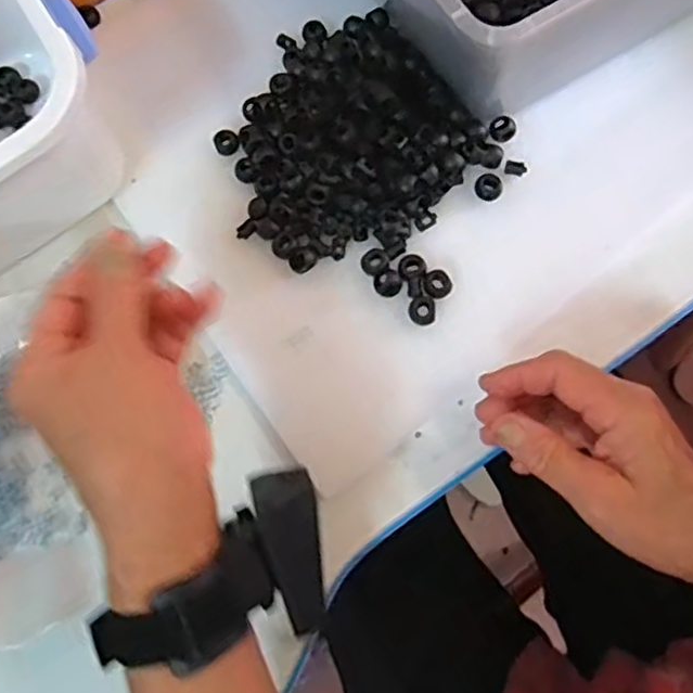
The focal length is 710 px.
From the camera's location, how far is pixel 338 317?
1.455 ft

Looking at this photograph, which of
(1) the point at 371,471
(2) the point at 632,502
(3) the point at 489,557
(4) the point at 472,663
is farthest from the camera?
(3) the point at 489,557

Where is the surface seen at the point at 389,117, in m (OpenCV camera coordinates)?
(0.028, -0.148, 0.438)

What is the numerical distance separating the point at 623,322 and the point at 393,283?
146mm

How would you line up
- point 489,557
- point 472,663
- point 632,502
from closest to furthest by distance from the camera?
point 632,502 < point 472,663 < point 489,557

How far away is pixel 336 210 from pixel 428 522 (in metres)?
0.277

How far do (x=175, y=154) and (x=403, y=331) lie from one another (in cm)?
20.2

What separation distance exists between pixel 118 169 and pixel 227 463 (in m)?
0.210

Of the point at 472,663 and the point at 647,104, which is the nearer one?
the point at 647,104

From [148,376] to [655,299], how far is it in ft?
1.012

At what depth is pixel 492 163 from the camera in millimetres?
445

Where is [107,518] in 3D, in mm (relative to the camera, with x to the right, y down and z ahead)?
(-95, 66, 306)

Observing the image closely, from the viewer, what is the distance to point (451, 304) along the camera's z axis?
0.439 metres

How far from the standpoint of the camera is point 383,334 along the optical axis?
438 millimetres

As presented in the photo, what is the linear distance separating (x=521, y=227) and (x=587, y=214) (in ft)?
0.152

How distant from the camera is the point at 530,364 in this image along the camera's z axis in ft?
1.243

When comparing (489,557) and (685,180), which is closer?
(685,180)

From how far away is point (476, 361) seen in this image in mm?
440

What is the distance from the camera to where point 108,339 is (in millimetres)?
313

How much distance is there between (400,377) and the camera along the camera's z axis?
1.438ft

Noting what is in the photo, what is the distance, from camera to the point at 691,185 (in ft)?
1.518

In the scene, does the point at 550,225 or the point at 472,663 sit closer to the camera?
the point at 550,225

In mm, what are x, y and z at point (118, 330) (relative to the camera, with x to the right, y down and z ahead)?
(-99, -9, 319)
